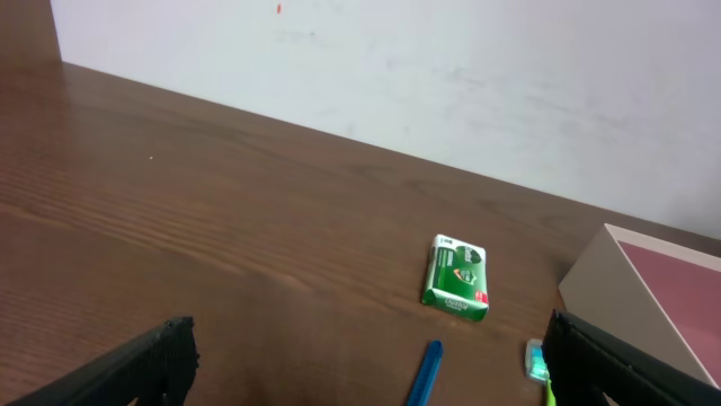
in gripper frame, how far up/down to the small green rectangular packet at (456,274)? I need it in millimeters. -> It's 139 mm down in the gripper's frame.
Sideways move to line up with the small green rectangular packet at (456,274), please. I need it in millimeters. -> 88 mm to the right, roughly.
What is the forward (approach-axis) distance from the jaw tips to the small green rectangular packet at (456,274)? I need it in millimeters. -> It's 210 mm.
